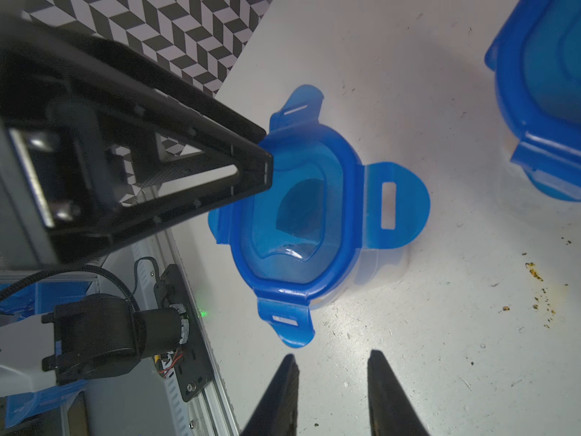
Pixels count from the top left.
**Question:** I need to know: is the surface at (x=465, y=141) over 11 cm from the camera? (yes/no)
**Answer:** Yes.

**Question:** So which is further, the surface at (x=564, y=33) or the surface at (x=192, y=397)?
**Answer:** The farther one is the surface at (x=192, y=397).

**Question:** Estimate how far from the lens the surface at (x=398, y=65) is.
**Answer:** It's about 25.4 cm away.

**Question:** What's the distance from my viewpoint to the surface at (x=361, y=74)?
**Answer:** It's about 28.0 cm away.

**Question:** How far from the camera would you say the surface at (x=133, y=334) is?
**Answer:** Depth: 33.0 cm.

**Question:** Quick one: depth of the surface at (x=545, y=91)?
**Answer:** Somewhere near 7.1 cm.

